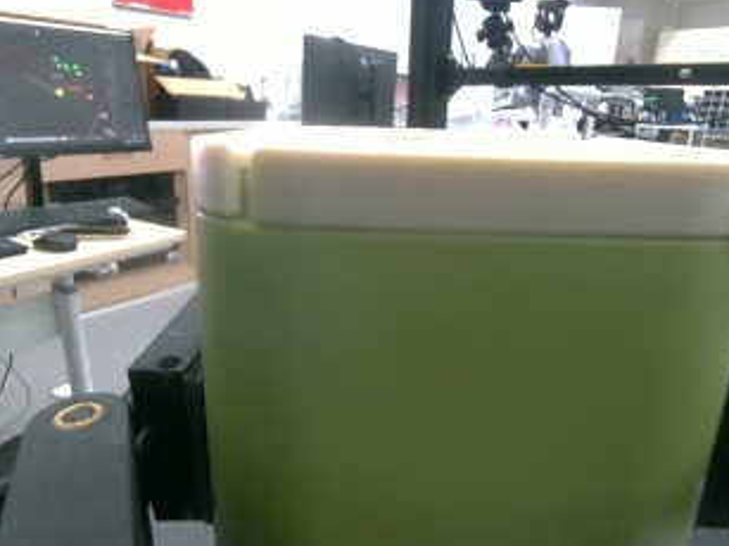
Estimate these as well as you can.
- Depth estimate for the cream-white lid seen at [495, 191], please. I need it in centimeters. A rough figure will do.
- 5cm
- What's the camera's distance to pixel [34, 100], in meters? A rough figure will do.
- 1.25m
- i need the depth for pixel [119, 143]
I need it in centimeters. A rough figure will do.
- 140cm
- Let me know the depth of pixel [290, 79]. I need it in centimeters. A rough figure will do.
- 342cm
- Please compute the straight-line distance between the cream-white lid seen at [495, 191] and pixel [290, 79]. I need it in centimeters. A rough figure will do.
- 364cm
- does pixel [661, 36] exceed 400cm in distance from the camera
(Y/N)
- Y
